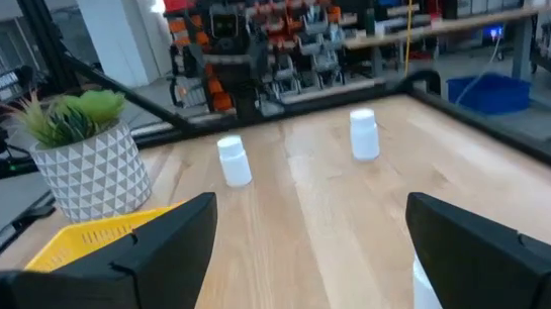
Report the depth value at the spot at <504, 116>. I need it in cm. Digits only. 219.9
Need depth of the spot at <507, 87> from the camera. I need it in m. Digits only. 2.287
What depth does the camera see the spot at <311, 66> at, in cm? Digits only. 224.3
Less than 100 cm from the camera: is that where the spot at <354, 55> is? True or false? false
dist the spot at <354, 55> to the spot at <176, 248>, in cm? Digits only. 261.1
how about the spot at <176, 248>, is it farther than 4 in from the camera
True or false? false
